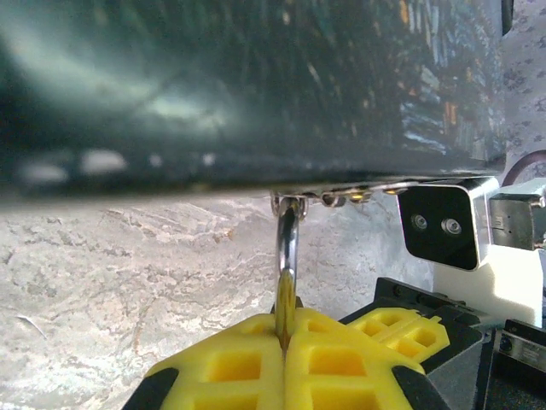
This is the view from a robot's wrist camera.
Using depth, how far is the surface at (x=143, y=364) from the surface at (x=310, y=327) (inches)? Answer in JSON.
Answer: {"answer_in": 3.0}
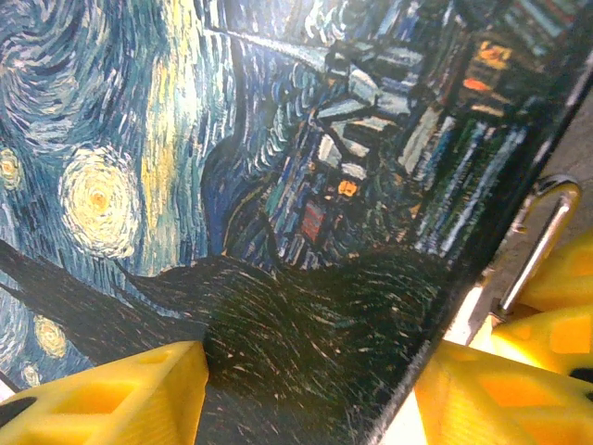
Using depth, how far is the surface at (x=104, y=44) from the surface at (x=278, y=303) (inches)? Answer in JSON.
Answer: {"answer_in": 3.0}
